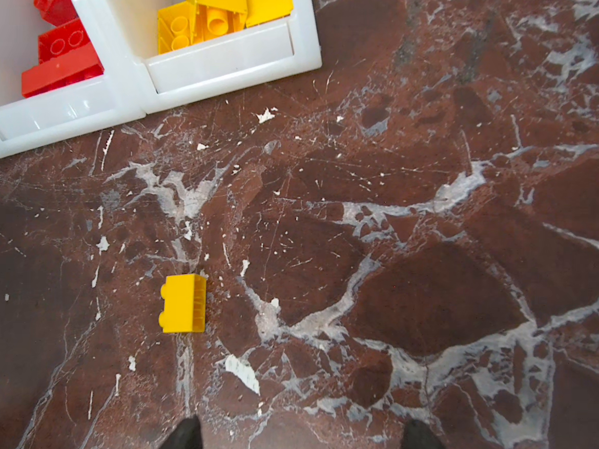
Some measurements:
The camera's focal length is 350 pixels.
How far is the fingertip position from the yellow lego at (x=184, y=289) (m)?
Close to 0.132 m.
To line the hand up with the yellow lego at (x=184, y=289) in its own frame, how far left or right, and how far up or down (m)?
It's 0.065 m left and 0.032 m down.
